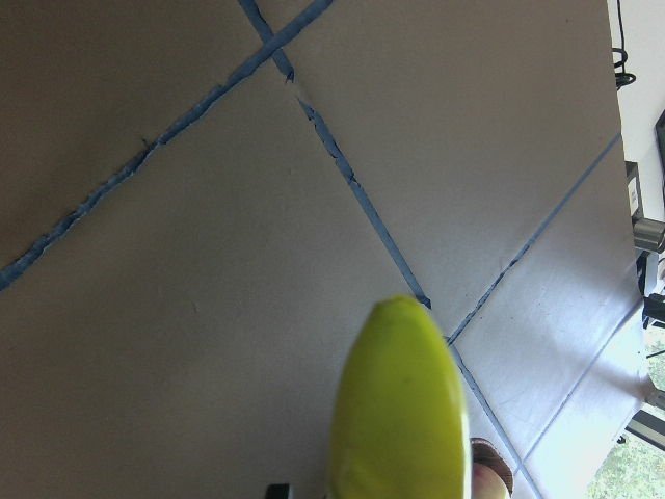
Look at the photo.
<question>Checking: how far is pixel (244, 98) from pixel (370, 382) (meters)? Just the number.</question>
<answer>0.213</answer>
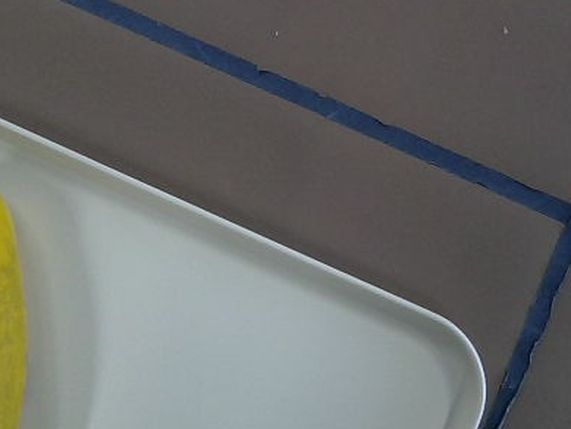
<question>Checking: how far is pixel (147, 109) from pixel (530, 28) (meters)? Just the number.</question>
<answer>0.189</answer>
